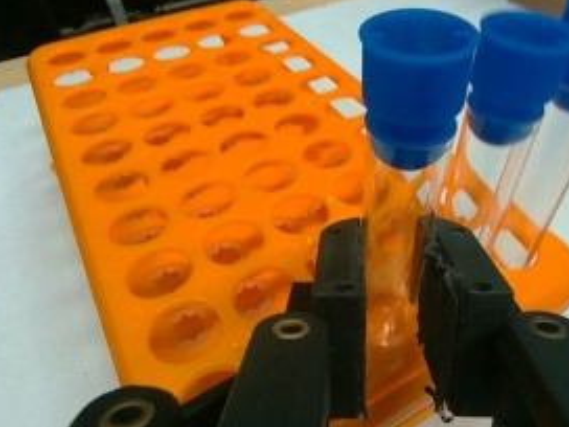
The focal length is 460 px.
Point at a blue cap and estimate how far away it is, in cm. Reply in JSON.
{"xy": [419, 40], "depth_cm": 5.8}
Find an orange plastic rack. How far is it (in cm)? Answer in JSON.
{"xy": [199, 111], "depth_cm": 18.6}
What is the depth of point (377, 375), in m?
0.091
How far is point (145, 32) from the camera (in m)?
0.238
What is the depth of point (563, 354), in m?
0.065
